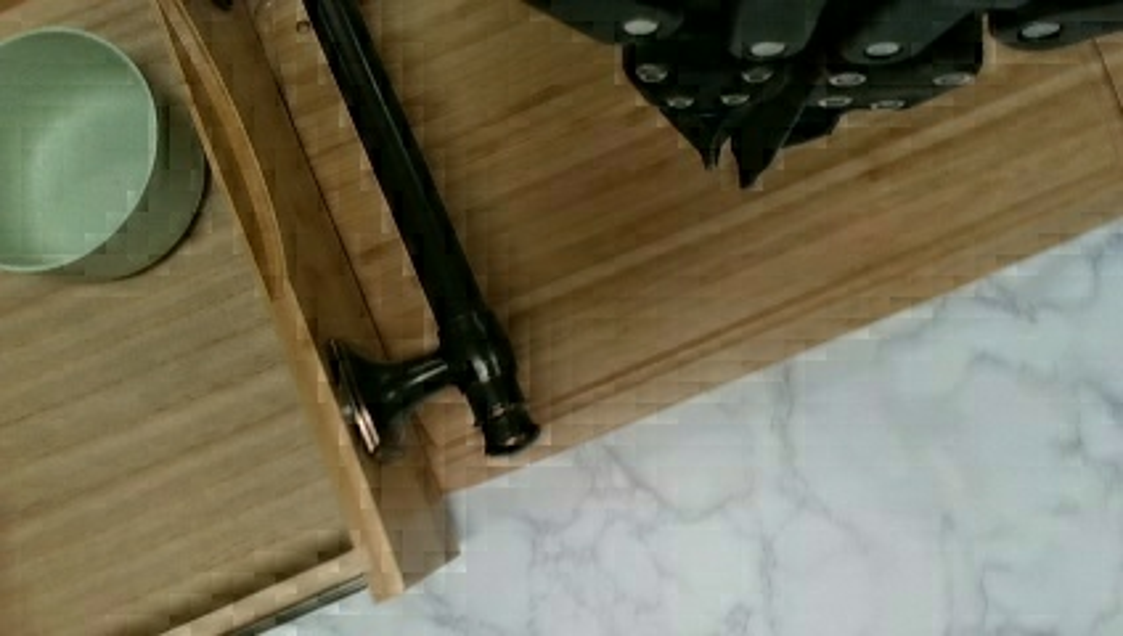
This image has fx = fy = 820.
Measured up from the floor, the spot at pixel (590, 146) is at 1.7 cm.
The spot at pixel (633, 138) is 1.7 cm above the floor.
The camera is 42.2 cm above the floor.
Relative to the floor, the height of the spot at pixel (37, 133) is 5.3 cm.
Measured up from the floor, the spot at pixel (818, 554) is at 0.0 cm.
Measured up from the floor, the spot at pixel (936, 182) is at 1.5 cm.
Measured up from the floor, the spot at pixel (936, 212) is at 1.5 cm.
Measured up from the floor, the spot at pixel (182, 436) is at 2.4 cm.
